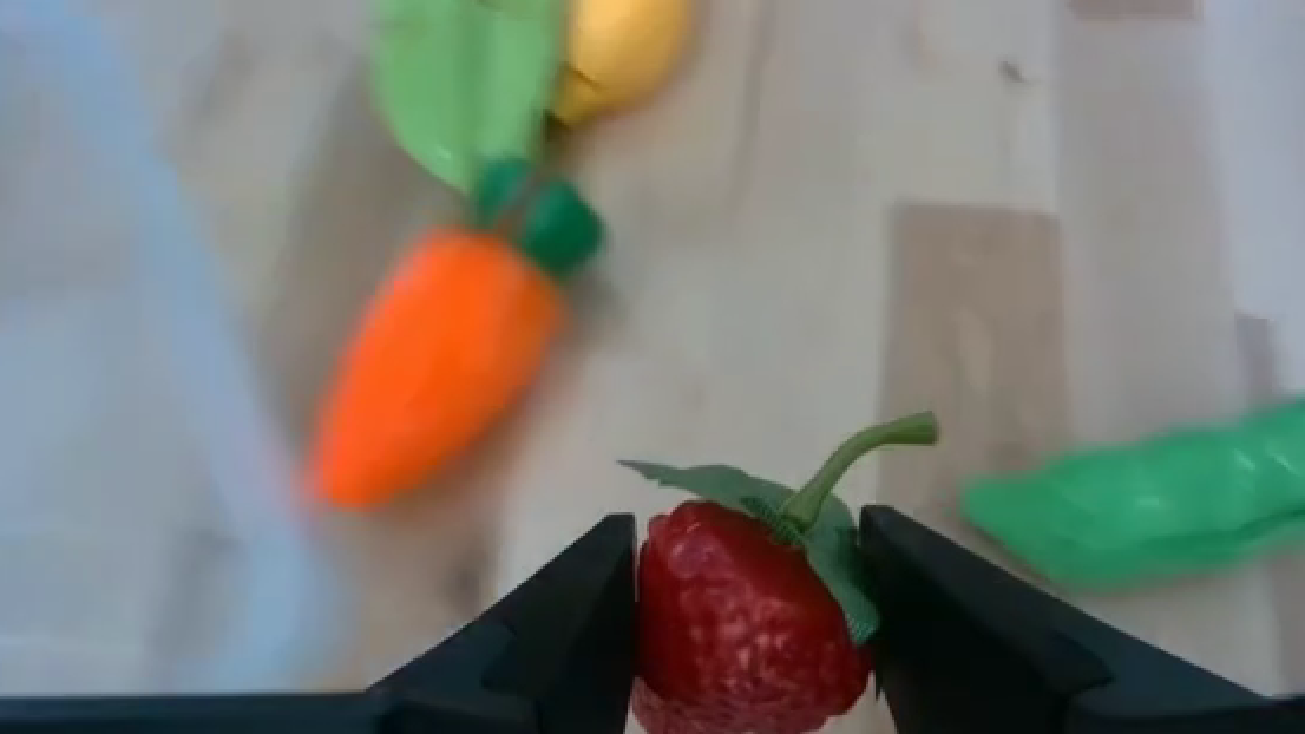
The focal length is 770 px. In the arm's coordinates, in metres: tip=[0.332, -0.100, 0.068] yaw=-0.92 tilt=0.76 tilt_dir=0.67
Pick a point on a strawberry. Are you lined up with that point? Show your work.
Strawberry: at (753, 607)
Where the gripper would land if it went straight down: (746, 544)
Offset right in the image ≈ 0.000 m
Offset up in the image ≈ -0.012 m
Image right, in the arm's axes = (cos(yaw), sin(yaw)) = (cos(-0.92), sin(-0.92)) = (0.606, -0.796)
Image up, in the arm's axes = (-sin(yaw), cos(yaw)) = (0.796, 0.606)
Move = offset right × image right + offset up × image up = 0.000 × (0.606, -0.796) + (-0.012) × (0.796, 0.606) = (-0.010, -0.007) m
Goal = tip + move = (0.332, -0.100) + (-0.010, -0.007) = (0.322, -0.107) m
Length of the move = √((-0.010)² + (-0.007)²) = 0.012 m
Lined up (within 0.02 m)? 0.012 < 0.02, so yes
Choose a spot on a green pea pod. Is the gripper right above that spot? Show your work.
Green pea pod: at (1157, 508)
Where the gripper would land if it went straight down: (746, 544)
Offset right in the image ≈ 0.088 m
Offset up in the image ≈ 0.018 m
Image right, in the arm's axes = (cos(yaw), sin(yaw)) = (cos(-0.92), sin(-0.92)) = (0.606, -0.796)
Image up, in the arm's axes = (-sin(yaw), cos(yaw)) = (0.796, 0.606)
Move = offset right × image right + offset up × image up = 0.088 × (0.606, -0.796) + 0.018 × (0.796, 0.606) = (0.068, -0.059) m
Goal = tip + move = (0.332, -0.100) + (0.068, -0.059) = (0.400, -0.159) m
Length of the move = √(0.068² + (-0.059)²) = 0.090 m
Lined up (within 0.02 m)? 0.090 ≥ 0.02, so no
